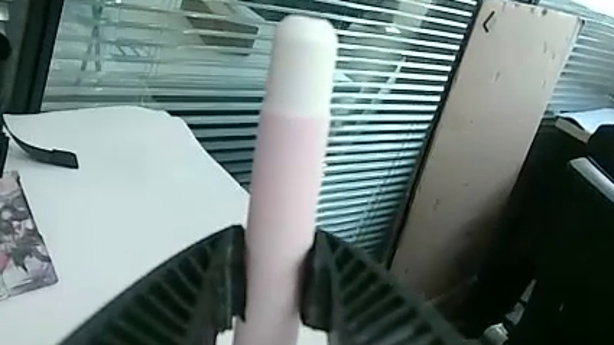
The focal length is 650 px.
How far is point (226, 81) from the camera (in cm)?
96.5
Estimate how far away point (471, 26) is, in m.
1.06
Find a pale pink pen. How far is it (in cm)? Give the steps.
Location: (288, 172)
Opposite edges: (247, 249), (304, 257)
Span in the image = sqrt((304 - 247)**2 + (257 - 249)**2) = 58 px
Real span ~ 1.1 cm
Distance = focal length * real span / span in the image = 650 * 1.1 / 58 = 12.3 cm
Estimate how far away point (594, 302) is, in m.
0.72
